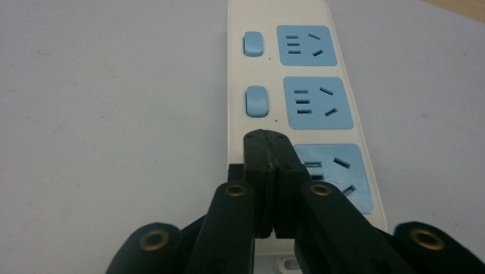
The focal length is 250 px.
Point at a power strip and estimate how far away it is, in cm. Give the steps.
Position in the image: (289, 98)
Opposite edges: (229, 135), (355, 102)
Span in pixels = √((355 - 229)² + (135 - 102)²) = 130 px
Real span ≈ 7.2 cm
Depth = focal length × real span / span in pixels = 250 × 7.2 / 130 = 13.8 cm
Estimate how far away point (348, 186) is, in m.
0.115
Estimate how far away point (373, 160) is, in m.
0.154
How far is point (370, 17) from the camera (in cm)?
21.5
